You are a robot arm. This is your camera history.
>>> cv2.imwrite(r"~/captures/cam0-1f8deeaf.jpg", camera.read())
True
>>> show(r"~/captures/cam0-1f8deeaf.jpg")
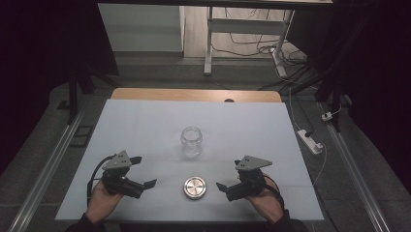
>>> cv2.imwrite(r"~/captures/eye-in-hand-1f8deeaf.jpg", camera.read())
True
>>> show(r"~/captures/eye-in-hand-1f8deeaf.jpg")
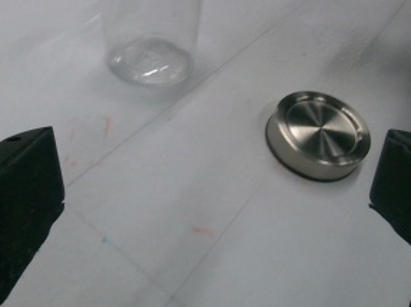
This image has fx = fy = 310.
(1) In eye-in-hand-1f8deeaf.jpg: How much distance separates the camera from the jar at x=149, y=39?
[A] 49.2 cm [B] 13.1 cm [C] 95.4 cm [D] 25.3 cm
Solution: [D]
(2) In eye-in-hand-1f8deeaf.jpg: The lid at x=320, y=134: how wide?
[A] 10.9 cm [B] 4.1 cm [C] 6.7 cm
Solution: [C]
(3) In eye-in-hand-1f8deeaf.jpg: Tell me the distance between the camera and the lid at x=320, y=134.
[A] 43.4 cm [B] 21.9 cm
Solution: [B]
